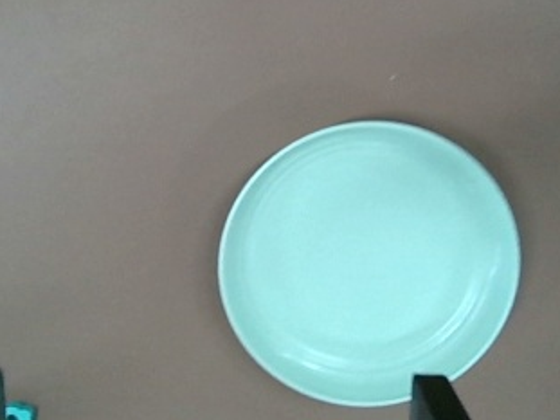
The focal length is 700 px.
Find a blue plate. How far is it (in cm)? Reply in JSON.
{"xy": [370, 246], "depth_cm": 48.1}
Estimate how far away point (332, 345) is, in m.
0.494
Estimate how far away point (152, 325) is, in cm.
50.4
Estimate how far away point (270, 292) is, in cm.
48.7
